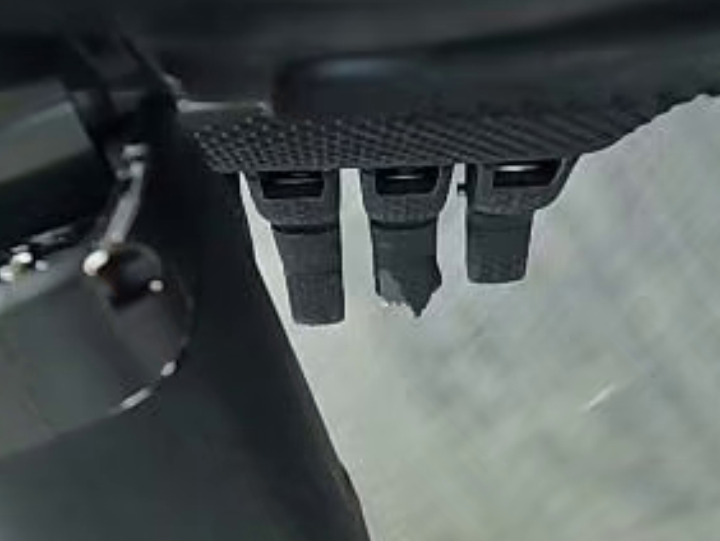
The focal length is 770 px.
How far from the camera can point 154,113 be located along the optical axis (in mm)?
67

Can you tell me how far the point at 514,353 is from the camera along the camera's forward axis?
679 millimetres

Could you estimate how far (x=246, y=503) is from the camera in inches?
2.99

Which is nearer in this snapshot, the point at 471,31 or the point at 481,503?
the point at 471,31

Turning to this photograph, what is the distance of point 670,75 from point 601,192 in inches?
23.27

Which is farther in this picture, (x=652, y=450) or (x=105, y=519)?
(x=652, y=450)

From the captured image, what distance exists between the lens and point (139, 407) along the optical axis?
2.68 inches

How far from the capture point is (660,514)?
0.658m

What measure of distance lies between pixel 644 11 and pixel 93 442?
2.26 inches

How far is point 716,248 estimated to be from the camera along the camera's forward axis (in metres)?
0.616

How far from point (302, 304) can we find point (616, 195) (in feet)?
1.663

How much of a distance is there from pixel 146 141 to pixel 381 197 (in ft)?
0.229

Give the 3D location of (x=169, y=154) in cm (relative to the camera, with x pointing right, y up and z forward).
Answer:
(-1.7, 1.0, 6.8)

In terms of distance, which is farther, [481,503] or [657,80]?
[481,503]

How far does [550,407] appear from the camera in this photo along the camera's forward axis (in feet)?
2.216

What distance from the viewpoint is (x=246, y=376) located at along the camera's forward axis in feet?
0.245

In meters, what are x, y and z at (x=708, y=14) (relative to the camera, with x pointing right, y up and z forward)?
(0.026, 0.019, 0.061)

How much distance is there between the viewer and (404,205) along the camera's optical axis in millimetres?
135

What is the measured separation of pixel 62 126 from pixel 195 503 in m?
0.037

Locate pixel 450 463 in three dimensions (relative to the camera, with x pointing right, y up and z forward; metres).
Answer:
(0.084, -0.182, 0.714)

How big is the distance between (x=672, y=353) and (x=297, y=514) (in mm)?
615
